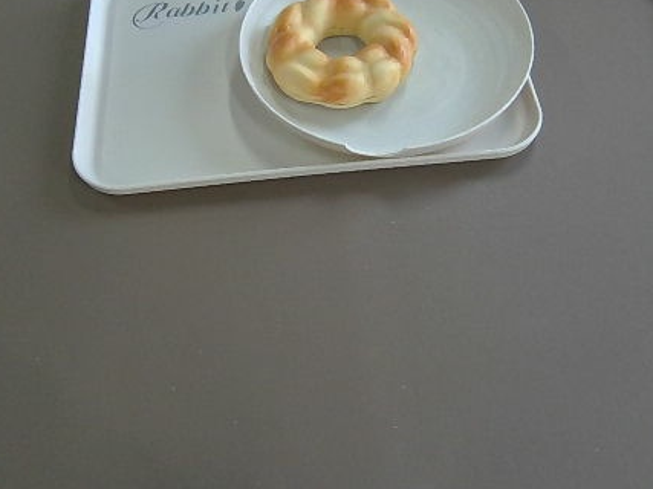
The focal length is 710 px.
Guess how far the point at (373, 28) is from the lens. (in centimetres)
49.9 cm
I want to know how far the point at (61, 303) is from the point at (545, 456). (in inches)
11.1 in
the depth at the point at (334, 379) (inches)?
15.3 in
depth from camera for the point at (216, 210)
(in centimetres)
45.0 cm
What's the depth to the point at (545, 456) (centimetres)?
36.4 cm
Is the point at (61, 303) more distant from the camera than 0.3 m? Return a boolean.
true
